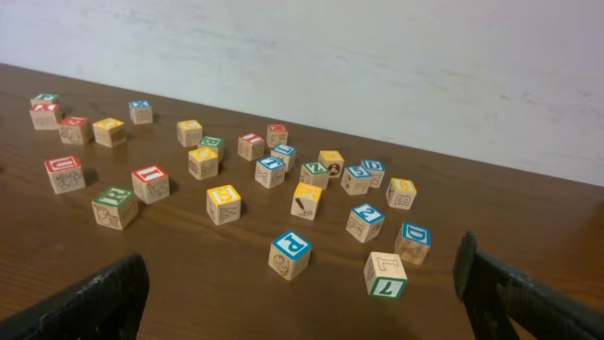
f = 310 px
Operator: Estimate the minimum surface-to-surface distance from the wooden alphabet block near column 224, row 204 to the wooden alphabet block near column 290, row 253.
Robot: 0.069 m
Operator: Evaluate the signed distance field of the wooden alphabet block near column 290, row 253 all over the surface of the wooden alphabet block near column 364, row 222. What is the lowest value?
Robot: 0.081 m
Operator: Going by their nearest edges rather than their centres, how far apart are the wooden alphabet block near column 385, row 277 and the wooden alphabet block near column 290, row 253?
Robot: 0.056 m
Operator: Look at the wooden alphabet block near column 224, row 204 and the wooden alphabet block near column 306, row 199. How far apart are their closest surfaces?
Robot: 0.063 m
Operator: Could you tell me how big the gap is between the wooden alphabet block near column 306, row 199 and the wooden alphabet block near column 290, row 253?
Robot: 0.065 m
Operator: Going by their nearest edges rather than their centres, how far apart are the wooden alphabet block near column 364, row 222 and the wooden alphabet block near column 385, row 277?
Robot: 0.047 m
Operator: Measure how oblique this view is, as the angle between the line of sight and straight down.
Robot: 59 deg
